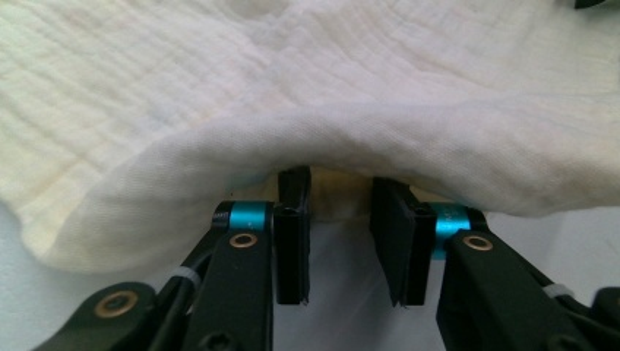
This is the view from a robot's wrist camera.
[INFO] point (234, 236) z-depth (mm): 72
[INFO] depth of point (527, 271) (mm): 62
[INFO] point (111, 304) depth (from camera) (mm): 55
[INFO] point (399, 35) camera distance (mm): 159
[INFO] range point (111, 304) to point (380, 43) (mm): 150
[INFO] point (380, 43) depth (from camera) (mm): 156
[INFO] point (95, 174) depth (from camera) (mm): 116
[INFO] distance from camera to point (578, 38) (mm): 166
